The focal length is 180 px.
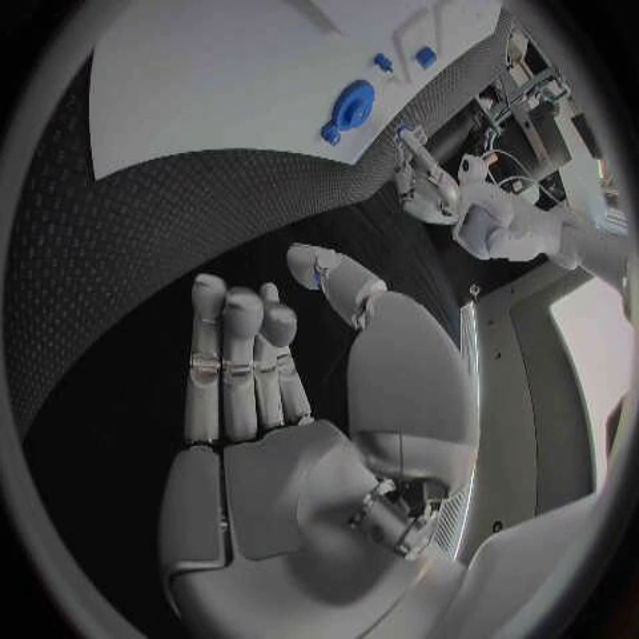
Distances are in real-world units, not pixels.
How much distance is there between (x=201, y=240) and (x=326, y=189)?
0.901 feet

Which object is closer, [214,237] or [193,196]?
[193,196]

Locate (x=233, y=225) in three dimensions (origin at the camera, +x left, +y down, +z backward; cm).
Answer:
(11.8, -10.8, -23.3)

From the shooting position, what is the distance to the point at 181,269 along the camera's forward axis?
0.691 ft

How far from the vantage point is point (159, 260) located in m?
0.159

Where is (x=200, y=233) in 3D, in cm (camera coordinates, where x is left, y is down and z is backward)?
(14.3, -8.5, -19.0)

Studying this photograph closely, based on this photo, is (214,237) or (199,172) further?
(214,237)

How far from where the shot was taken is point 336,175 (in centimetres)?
32.3

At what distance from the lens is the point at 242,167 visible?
0.516 feet

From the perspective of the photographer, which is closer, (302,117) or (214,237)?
(302,117)

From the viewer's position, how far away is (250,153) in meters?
0.149

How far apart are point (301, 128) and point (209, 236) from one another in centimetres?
15.8

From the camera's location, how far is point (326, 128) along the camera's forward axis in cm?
17.0

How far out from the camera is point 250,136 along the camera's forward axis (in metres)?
0.125

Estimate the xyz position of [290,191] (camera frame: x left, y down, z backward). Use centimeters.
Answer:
(3.9, -16.7, -26.7)

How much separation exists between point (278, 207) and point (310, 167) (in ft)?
0.254

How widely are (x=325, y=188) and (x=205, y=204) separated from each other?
0.864ft

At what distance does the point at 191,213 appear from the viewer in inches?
6.02

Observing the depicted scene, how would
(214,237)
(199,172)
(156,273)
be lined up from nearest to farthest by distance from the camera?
1. (199,172)
2. (156,273)
3. (214,237)

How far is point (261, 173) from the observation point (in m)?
0.187

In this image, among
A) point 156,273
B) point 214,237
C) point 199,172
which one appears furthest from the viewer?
point 214,237

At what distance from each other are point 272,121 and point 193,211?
0.355 feet

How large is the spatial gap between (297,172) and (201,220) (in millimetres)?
147
